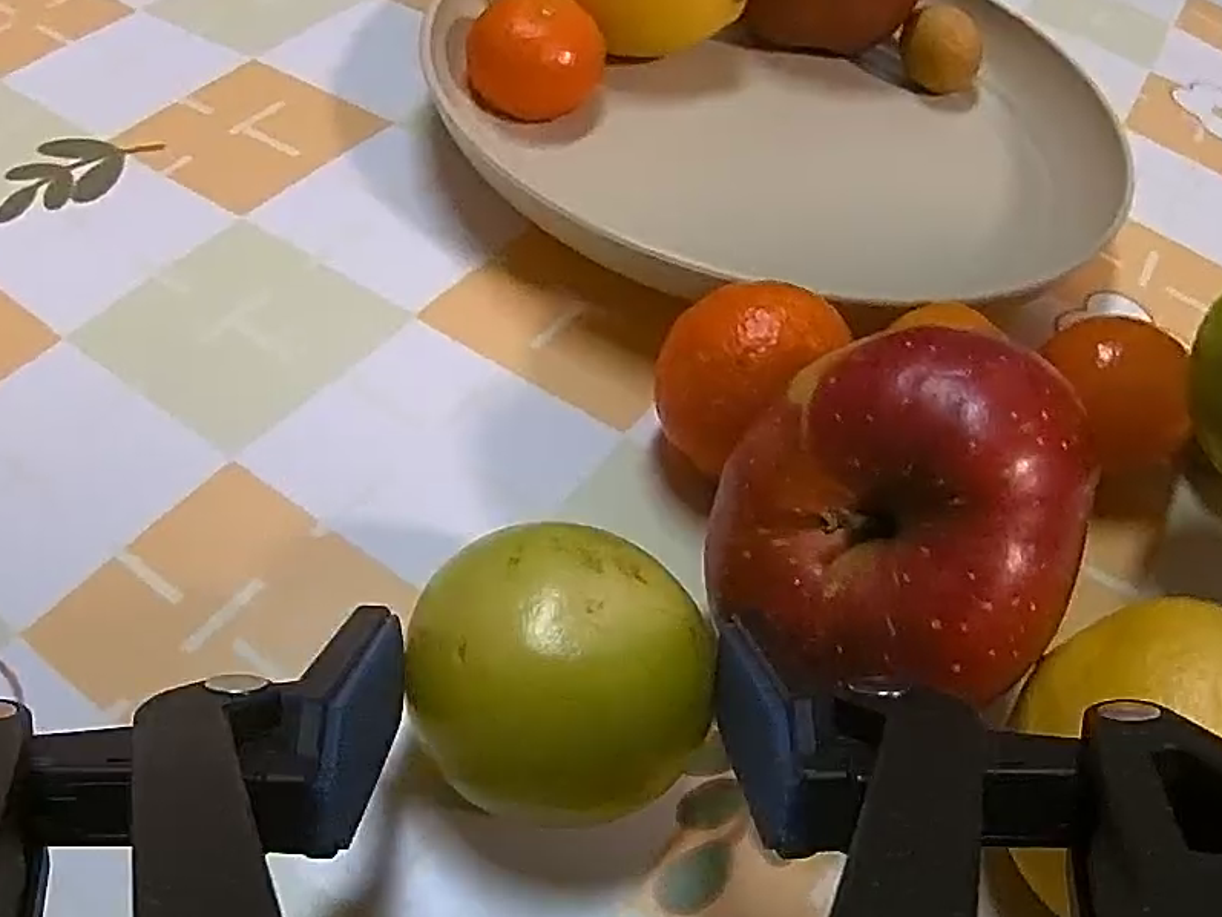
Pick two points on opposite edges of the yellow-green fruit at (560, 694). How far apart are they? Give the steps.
Physical span ≈ 4.1 cm
Edges: (560, 523), (560, 822)
Span in the image = 822 − 523 = 299 px
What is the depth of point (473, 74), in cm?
29.5
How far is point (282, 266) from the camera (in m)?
0.26
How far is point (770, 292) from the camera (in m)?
0.22
